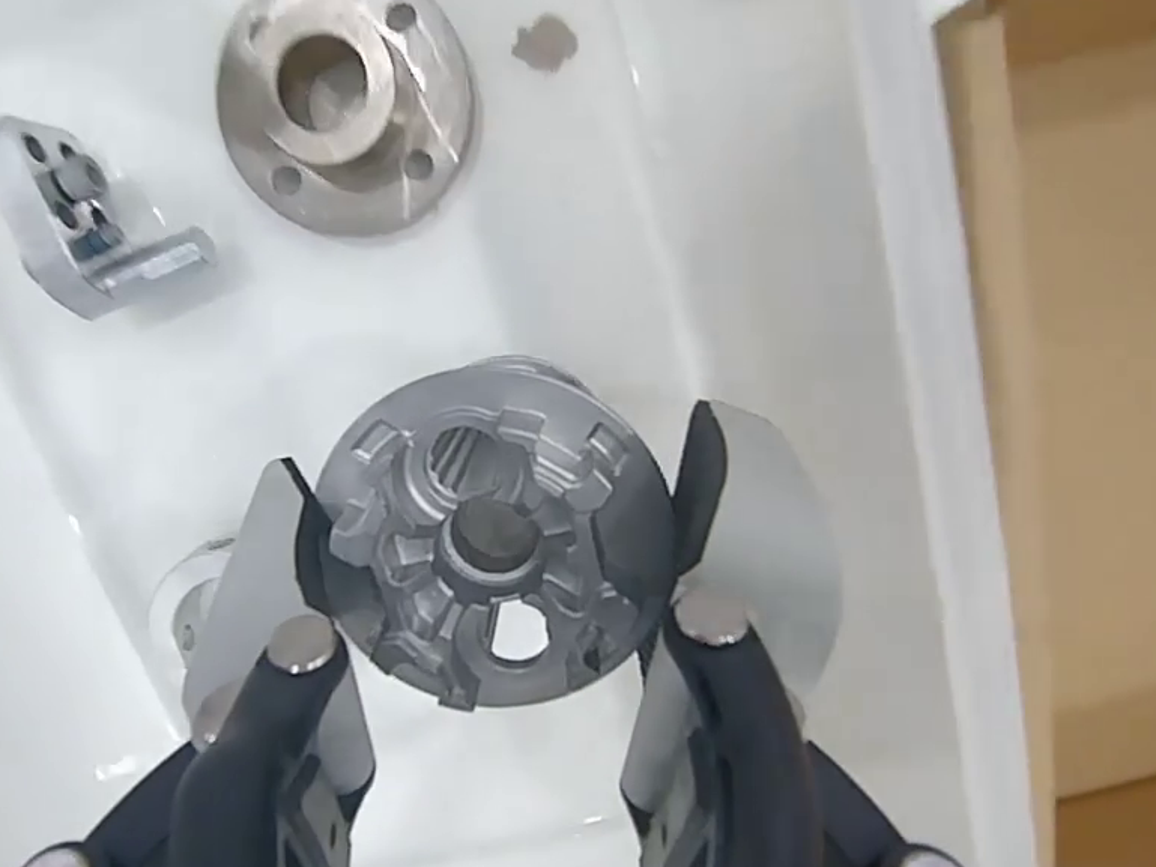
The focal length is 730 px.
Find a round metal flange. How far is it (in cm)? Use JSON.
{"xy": [346, 99], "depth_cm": 15.9}
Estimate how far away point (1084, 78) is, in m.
0.16
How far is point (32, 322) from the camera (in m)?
0.18
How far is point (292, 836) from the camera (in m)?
0.07
